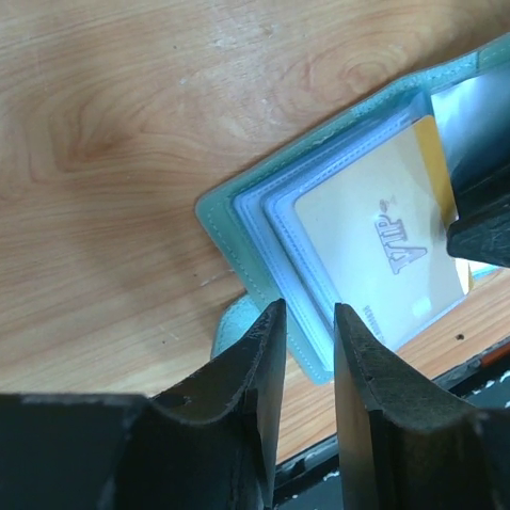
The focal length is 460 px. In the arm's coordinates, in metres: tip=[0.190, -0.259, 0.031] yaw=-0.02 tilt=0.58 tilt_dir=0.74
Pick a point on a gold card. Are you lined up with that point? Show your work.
Gold card: pixel (376, 213)
Spot straight below the gripper: (292, 290)
Error right in the picture ≈ 0.029 m
Error up in the picture ≈ 0.026 m
Picture right, in the arm's axes = (cos(yaw), sin(yaw)) = (cos(-0.02), sin(-0.02)) = (1.000, -0.020)
Picture up, in the arm's axes = (-sin(yaw), cos(yaw)) = (0.020, 1.000)
Move = error right × picture right + error up × picture up = 0.029 × (1.000, -0.020) + 0.026 × (0.020, 1.000) = (0.030, 0.025) m
Target = tip + move = (0.190, -0.259) + (0.030, 0.025) = (0.220, -0.234) m
Distance to move = √(0.030² + 0.025²) = 0.039 m
Lined up (within 0.02 m)? 0.039 ≥ 0.02, so no
